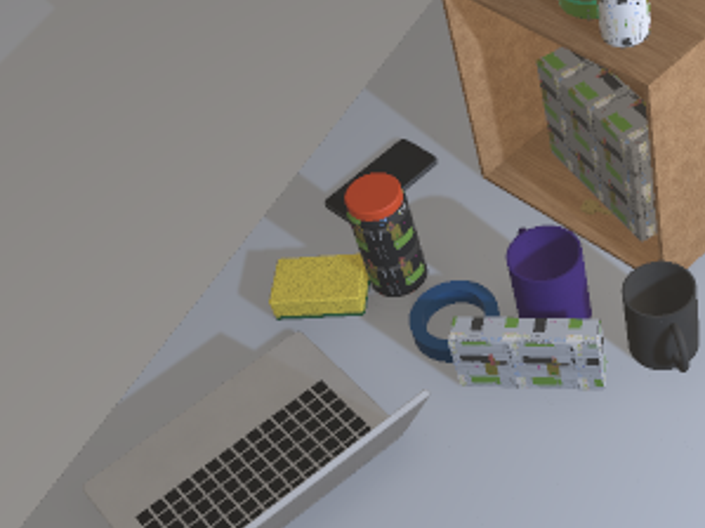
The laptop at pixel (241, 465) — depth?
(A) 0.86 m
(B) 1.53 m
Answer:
B
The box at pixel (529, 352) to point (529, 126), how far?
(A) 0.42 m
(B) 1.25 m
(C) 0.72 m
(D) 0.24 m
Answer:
A
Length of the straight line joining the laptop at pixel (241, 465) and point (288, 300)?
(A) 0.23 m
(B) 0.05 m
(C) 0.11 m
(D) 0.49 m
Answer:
A
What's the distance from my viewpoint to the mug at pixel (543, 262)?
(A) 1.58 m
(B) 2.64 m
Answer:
A
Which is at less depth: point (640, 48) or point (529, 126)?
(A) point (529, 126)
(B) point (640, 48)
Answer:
B
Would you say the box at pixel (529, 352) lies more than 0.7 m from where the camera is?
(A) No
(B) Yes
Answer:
B
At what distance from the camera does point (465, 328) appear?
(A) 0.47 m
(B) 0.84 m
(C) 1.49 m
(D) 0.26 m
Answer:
C
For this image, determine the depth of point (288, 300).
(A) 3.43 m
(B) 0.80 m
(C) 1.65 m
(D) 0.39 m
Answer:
C
